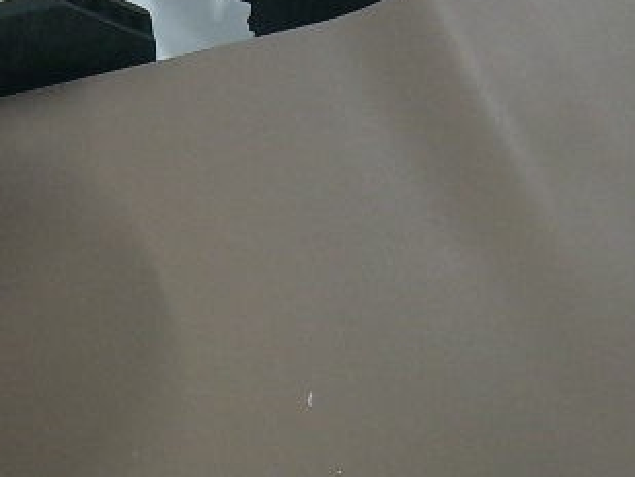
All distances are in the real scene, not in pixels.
- range the spot at 91,451 to the spot at 405,249: 18 centimeters.
- straight-line distance the spot at 387,276 to the spot at 124,467: 16 centimeters.
- distance from the spot at 56,38 to the spot at 440,461: 28 centimeters.
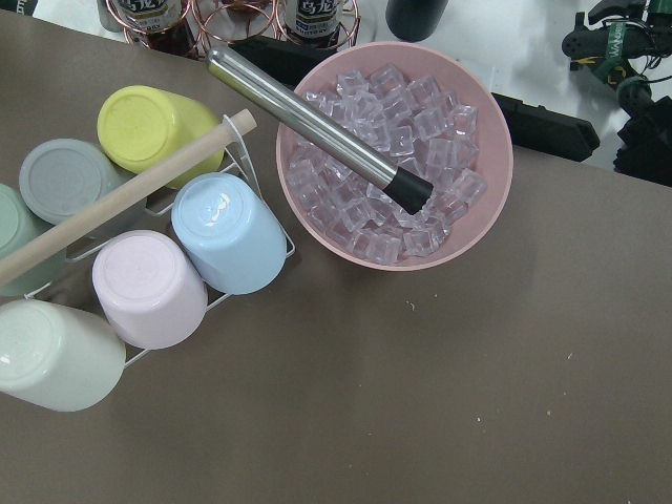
- range the spot at 618,300 to the spot at 629,423: 12 centimeters.
- straight-line distance the spot at 109,195 to the spot at 348,354: 26 centimeters.
- distance from the spot at 439,181 to the spot at 320,479: 29 centimeters.
